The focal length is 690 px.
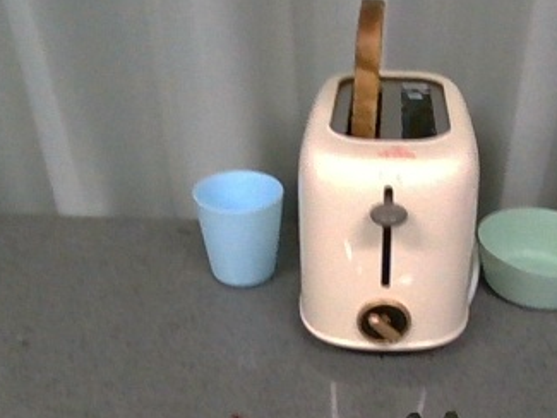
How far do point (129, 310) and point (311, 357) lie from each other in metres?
0.17

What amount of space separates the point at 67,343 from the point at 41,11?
0.29 m

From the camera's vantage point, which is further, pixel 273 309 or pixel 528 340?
pixel 273 309

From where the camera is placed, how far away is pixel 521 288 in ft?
1.85

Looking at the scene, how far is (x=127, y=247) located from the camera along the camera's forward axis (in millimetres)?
693

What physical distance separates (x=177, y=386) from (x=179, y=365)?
25mm

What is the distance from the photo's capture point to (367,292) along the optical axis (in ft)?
1.60

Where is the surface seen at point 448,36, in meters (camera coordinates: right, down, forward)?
(0.160, -0.161, 0.651)

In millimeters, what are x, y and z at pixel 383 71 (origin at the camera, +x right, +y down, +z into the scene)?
(98, -128, 651)

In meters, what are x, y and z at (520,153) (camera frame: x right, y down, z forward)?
(0.235, -0.055, 0.656)

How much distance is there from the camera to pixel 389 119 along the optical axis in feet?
1.77

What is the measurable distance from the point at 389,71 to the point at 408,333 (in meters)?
0.27

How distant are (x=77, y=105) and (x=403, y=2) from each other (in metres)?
0.32

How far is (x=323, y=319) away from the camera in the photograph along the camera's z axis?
1.701 feet

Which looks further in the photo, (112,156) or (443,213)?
(112,156)

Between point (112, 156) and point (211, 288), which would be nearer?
point (211, 288)

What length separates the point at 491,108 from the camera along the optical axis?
2.170 feet

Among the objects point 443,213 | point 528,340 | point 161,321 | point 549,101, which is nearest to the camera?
point 443,213

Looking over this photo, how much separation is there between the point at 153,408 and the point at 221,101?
0.30 m

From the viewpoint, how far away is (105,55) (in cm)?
69.2

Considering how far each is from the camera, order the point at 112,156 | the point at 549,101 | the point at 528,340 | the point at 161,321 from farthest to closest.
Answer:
the point at 112,156, the point at 549,101, the point at 161,321, the point at 528,340

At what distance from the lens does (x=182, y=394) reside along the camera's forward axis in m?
0.50

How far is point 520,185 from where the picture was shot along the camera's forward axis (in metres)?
0.68
